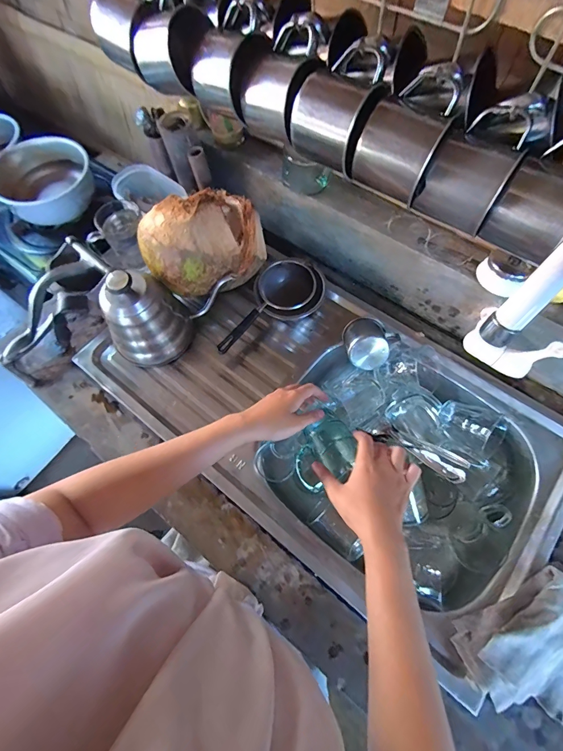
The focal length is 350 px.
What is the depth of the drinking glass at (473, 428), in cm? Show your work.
Edge pixels: (439, 425), (507, 425)
Physical size ≈ 10.6 cm
Size in the image = 507 - 439 = 68 px
Distance from the camera = focal length * physical size / size in the image = 350 * 10.6 / 68 = 54.6 cm
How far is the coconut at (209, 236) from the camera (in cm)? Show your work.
Edge pixels: (137, 242), (265, 243)
Physical size ≈ 20.9 cm
Size in the image = sqrt((265 - 137)^2 + (243 - 242)^2) = 128 px
Distance from the camera = focal length * physical size / size in the image = 350 * 20.9 / 128 = 57.1 cm
